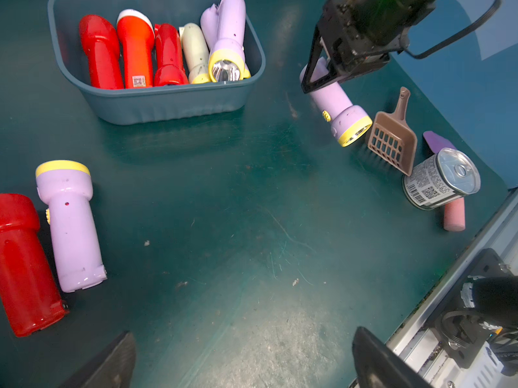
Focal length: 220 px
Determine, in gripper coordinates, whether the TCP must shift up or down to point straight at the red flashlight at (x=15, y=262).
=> Move down.
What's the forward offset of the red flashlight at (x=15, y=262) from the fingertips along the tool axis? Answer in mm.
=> Roughly 82 millimeters ahead of the tips.
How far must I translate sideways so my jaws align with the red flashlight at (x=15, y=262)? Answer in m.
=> I'd say 0.196 meters left.
